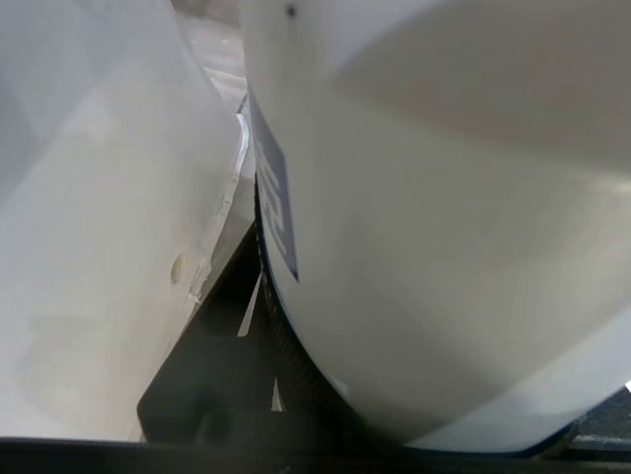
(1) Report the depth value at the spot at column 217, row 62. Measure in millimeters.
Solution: 345 millimeters.
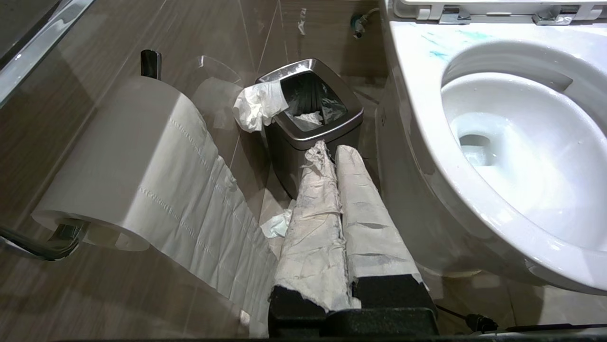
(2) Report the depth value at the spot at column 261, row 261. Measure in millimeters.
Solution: 427 millimeters.
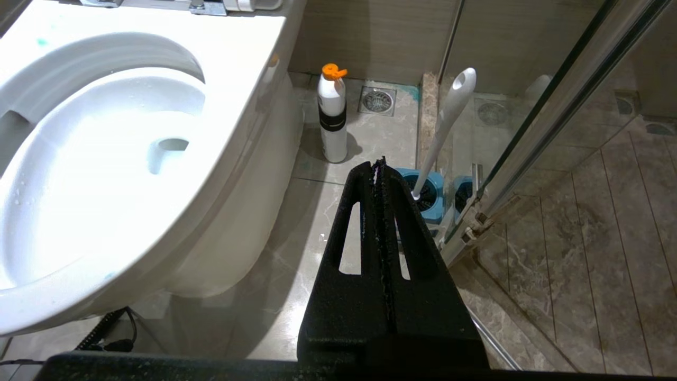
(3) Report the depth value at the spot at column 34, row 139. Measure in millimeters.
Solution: 491 millimeters.
